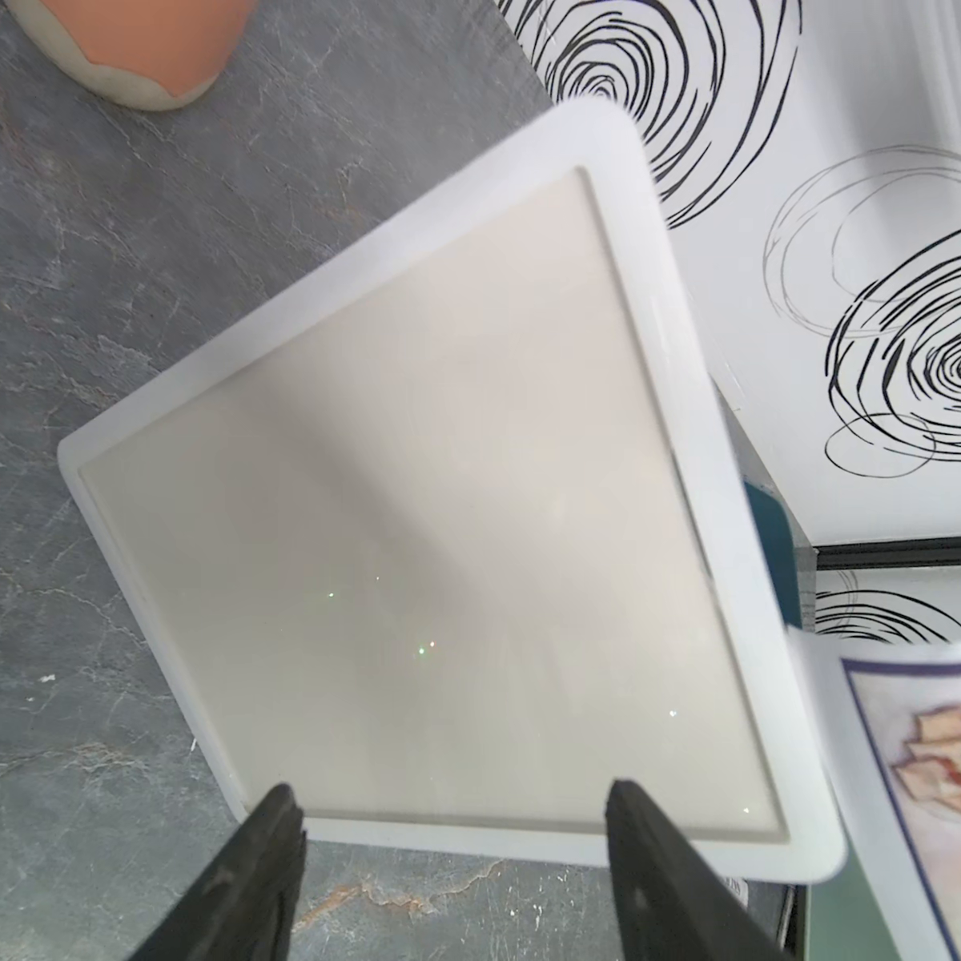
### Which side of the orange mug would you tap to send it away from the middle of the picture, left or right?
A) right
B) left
A

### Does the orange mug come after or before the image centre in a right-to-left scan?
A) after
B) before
A

